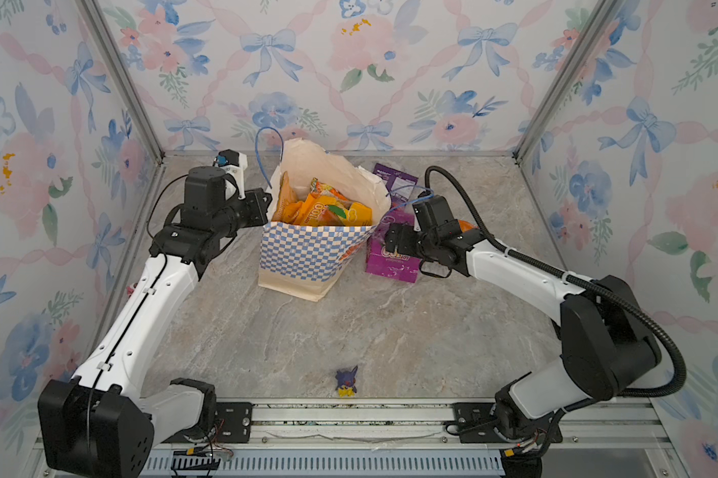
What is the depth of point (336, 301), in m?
0.920
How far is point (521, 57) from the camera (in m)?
1.014
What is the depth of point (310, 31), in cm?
96.4
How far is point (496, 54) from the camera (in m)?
1.005
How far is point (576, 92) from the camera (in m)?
1.017
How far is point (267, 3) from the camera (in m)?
0.910
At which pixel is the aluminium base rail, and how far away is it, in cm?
(291, 437), 74.1 cm
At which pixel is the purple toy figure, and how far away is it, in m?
(346, 380), 0.758 m
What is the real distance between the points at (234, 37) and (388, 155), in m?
0.586
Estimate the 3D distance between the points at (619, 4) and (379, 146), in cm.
68.0
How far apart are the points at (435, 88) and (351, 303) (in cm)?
64.8
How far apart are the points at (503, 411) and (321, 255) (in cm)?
42.4
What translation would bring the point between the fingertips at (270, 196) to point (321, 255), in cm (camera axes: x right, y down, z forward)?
10.6, 12.4, 0.2
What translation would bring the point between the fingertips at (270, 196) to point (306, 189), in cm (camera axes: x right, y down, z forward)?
7.0, -1.7, 23.1
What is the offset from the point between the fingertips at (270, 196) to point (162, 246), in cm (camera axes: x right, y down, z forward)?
-12.1, 6.9, -25.3
